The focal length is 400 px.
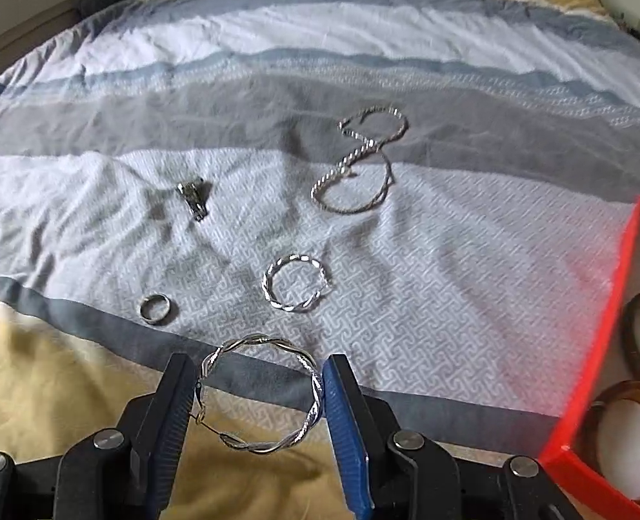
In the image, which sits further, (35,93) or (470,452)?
(35,93)

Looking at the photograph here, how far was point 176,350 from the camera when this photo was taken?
21.0cm

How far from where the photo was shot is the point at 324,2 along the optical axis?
2.359ft

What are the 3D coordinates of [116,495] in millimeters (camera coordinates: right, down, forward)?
(-36, 44, 57)

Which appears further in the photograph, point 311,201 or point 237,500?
point 311,201

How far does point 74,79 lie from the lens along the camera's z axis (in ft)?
1.91

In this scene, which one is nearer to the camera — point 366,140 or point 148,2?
point 366,140

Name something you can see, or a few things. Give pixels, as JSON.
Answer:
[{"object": "hoop", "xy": [262, 397]}, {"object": "box", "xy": [635, 241]}]

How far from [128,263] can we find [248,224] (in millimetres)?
89

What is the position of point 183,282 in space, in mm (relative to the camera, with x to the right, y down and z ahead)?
(-86, 14, 243)

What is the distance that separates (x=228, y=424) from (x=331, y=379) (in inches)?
3.90

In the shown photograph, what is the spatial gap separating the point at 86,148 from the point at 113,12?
0.98 metres

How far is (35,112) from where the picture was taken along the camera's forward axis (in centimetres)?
49.7

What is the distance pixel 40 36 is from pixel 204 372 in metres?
1.91

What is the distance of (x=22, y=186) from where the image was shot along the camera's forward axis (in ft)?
1.13

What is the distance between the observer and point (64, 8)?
1.32 metres

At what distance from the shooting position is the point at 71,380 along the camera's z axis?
0.630 feet

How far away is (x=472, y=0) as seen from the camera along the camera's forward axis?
0.76 metres
